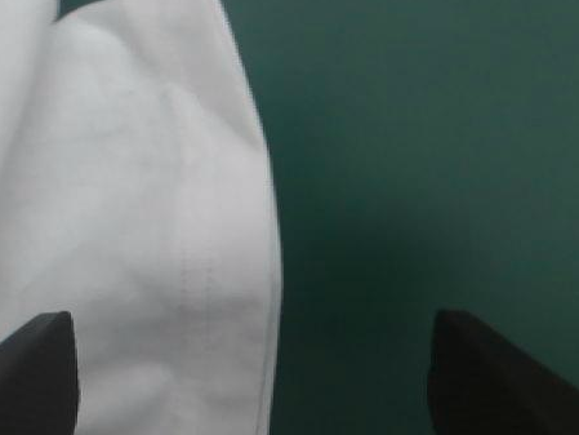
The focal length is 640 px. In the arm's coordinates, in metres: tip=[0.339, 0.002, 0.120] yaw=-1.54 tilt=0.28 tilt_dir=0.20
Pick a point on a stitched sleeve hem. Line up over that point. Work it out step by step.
Stitched sleeve hem: pixel (218, 284)
Spot straight below the gripper: (253, 299)
Gap right in the picture ≈ -0.010 m
Gap up in the picture ≈ 0.004 m
Picture right, in the arm's axes = (cos(yaw), sin(yaw)) = (cos(-1.54), sin(-1.54)) = (0.031, -1.000)
Picture up, in the arm's axes = (-sin(yaw), cos(yaw)) = (1.000, 0.031)
Move = gap right * picture right + gap up * picture up = -0.010 * (0.031, -1.000) + 0.004 * (1.000, 0.031) = (0.004, 0.010) m
Target = tip + move = (0.339, 0.002) + (0.004, 0.010) = (0.343, 0.012) m
Length of the move = sqrt(0.004^2 + 0.010^2) = 0.011 m
Lined up already (within 0.02 m)? 0.011 < 0.02, so yes
